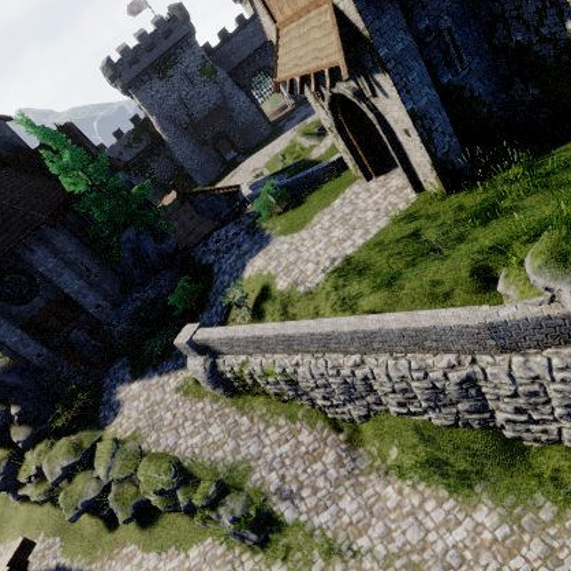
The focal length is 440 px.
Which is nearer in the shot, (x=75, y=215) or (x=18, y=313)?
(x=18, y=313)

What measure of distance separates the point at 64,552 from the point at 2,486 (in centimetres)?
545

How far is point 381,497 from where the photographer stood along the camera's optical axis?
12.1 meters

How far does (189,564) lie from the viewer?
14493mm

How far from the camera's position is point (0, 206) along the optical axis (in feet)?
68.2

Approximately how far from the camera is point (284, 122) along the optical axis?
192 feet

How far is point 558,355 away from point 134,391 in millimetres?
18108

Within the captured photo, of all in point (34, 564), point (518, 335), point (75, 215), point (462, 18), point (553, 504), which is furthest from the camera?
point (75, 215)

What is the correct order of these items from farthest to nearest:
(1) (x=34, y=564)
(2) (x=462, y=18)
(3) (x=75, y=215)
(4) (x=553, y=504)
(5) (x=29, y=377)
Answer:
(3) (x=75, y=215), (5) (x=29, y=377), (1) (x=34, y=564), (2) (x=462, y=18), (4) (x=553, y=504)

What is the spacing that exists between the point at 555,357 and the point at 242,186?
20.5 meters

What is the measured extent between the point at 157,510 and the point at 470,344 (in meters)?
14.1

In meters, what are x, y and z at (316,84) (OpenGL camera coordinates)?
(0.96, 5.92, -13.23)

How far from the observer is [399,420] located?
1231cm

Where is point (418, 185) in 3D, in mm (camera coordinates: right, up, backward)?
(4342, 3210, -14078)

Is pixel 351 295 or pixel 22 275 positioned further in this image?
pixel 22 275

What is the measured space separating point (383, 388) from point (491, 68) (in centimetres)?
942

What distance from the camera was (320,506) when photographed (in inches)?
507

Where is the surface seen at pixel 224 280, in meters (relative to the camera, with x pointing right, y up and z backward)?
(-2.72, 0.17, -20.30)

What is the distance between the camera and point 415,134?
12.1 meters

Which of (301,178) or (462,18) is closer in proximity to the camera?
(462,18)

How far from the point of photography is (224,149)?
66549 millimetres

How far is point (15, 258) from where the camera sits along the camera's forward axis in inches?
837

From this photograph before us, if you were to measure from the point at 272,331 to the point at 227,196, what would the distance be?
24779 millimetres
